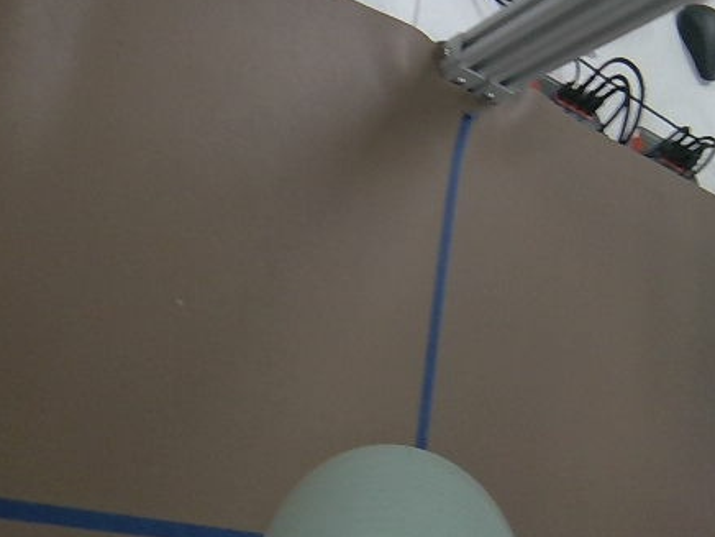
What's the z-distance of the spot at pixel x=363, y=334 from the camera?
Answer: That's 53.2 centimeters.
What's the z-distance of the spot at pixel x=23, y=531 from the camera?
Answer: That's 39.5 centimeters.
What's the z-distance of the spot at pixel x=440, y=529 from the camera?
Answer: That's 14.0 centimeters.
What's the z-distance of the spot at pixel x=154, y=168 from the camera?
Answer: That's 47.2 centimeters.
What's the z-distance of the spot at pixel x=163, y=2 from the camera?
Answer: That's 49.8 centimeters.
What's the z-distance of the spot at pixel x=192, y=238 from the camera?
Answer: That's 47.7 centimeters.
